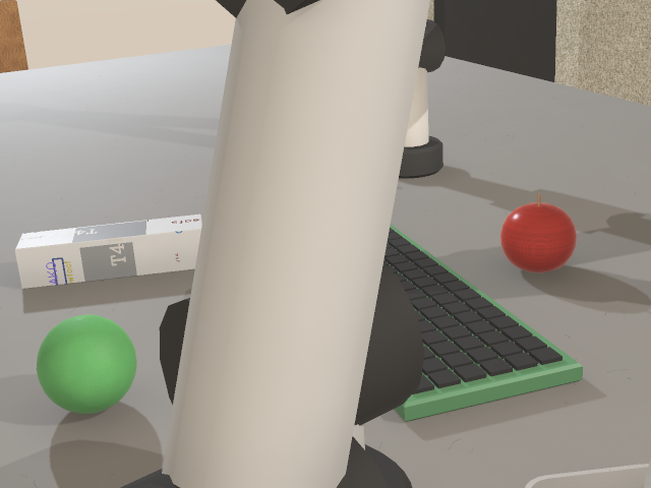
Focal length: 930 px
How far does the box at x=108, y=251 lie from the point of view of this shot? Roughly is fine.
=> 85 centimeters
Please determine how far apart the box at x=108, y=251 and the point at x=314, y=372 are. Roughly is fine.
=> 57 centimeters
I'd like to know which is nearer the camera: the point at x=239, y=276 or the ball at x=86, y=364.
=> the point at x=239, y=276
